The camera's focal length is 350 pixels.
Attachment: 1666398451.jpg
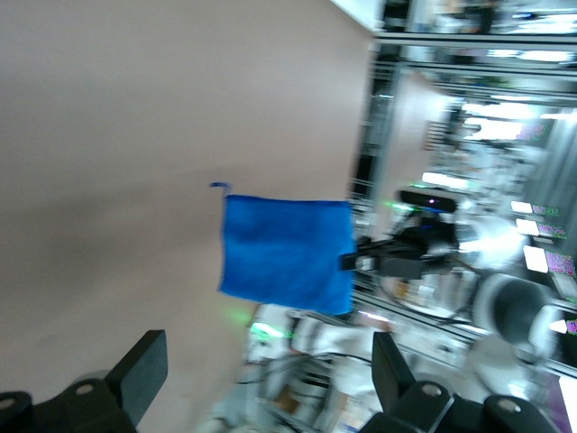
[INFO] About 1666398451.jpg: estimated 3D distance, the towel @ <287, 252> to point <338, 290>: 8.4 cm
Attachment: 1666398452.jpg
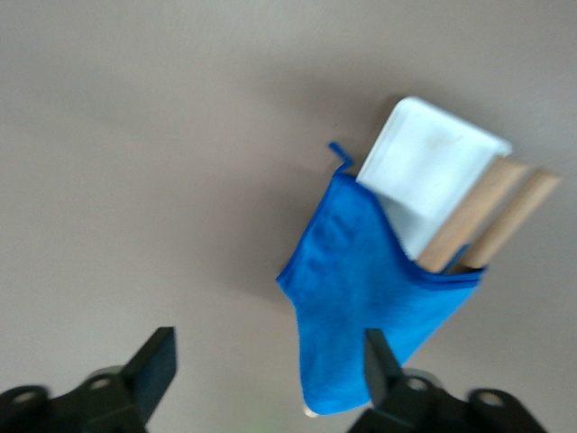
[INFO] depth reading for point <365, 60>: 28.9 cm
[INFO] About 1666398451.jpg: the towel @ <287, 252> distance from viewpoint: 46.9 cm
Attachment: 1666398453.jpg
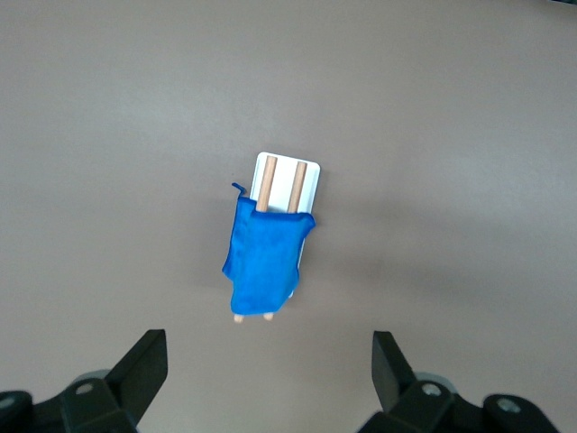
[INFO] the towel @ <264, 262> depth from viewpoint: 49.4 cm
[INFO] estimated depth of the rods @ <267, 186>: 47.0 cm
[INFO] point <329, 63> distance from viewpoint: 57.1 cm
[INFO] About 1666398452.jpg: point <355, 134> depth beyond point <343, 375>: 5.4 cm
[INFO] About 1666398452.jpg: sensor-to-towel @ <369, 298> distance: 25.5 cm
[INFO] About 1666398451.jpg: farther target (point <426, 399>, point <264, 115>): point <264, 115>
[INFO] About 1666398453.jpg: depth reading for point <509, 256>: 60.6 cm
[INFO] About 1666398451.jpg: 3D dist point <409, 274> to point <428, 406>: 38.2 cm
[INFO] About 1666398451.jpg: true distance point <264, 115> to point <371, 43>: 82.7 cm
